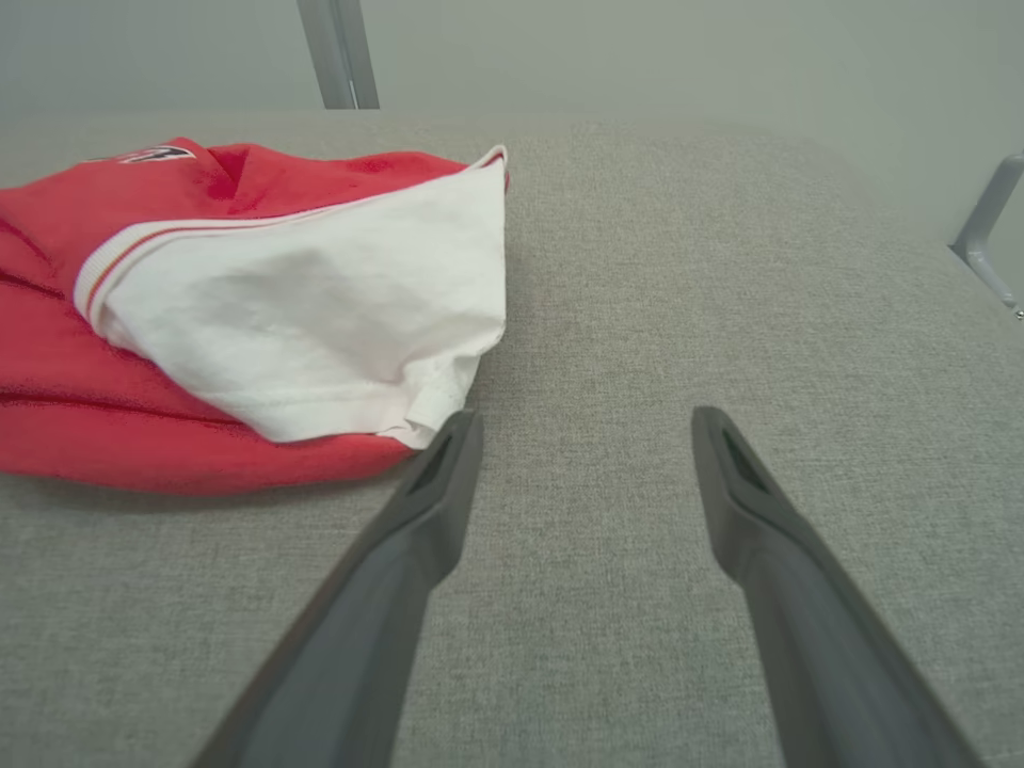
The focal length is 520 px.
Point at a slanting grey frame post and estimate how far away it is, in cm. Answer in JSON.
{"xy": [333, 57], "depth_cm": 66.9}
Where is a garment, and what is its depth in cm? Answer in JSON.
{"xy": [271, 278], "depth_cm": 15.6}
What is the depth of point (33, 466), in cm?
14.5
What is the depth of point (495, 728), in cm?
14.1
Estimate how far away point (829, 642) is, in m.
0.060
